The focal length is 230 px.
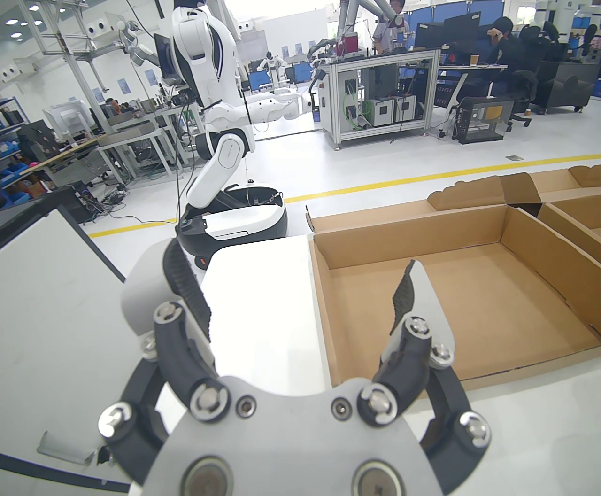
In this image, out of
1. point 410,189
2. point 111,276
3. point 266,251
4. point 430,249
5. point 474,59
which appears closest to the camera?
point 430,249

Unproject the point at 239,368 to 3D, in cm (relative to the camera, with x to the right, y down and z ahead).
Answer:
(-7.0, 15.3, 29.0)

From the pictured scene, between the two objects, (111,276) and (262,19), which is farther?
(262,19)

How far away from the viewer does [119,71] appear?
3972 millimetres

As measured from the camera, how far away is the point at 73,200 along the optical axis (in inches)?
94.07

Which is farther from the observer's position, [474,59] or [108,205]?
[108,205]

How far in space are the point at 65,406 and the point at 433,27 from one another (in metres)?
3.97

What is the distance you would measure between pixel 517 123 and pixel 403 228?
13.010ft

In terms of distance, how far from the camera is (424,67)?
2.44 m

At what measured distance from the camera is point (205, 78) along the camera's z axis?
899 mm

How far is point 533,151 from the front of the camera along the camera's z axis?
2.07 meters

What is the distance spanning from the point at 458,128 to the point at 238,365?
10.761ft

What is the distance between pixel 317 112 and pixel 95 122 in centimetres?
352.5

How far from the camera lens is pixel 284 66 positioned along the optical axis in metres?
4.53

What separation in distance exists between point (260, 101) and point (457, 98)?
2.81 meters

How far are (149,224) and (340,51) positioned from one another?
2879 mm

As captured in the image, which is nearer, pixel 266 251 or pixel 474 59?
pixel 266 251

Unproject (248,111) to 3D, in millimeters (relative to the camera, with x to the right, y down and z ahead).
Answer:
(-196, -605, 958)

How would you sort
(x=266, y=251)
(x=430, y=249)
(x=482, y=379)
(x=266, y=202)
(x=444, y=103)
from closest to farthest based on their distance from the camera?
(x=482, y=379), (x=430, y=249), (x=266, y=251), (x=266, y=202), (x=444, y=103)

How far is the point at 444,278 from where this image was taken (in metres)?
0.33

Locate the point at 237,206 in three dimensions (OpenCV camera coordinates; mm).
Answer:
(-372, -296, 1493)

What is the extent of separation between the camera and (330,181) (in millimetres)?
2238

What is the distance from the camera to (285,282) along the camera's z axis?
0.39 metres
